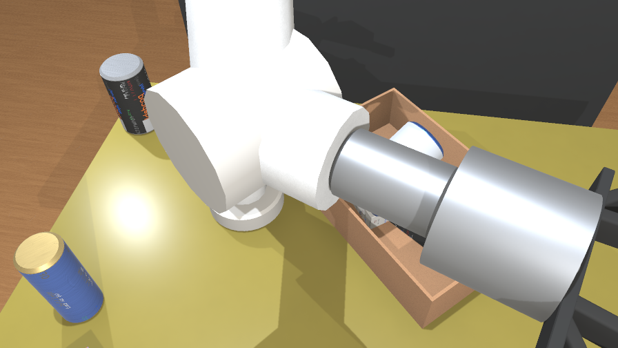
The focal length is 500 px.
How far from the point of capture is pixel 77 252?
0.694 metres

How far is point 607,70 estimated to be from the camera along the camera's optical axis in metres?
1.014

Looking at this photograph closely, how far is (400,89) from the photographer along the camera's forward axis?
114.7 cm

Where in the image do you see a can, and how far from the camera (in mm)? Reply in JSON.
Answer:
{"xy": [58, 276], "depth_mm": 548}

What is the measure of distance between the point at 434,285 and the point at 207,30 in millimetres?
481

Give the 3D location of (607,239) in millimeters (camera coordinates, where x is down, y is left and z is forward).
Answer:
(34, -154, 257)

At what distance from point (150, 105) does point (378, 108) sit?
1.760ft

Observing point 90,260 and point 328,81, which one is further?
point 90,260

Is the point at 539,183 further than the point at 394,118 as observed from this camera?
No

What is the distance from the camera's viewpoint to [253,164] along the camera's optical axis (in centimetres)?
27.8

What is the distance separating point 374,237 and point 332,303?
0.104 metres

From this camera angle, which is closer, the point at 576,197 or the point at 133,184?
the point at 576,197

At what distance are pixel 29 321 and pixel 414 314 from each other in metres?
0.483

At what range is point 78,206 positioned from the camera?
0.744 m

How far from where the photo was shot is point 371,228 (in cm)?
70.1

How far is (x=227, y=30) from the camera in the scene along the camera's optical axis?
0.899ft

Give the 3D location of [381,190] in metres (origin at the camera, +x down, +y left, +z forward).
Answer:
(0.008, -0.038, 0.260)

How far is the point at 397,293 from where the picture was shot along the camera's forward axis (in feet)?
2.052
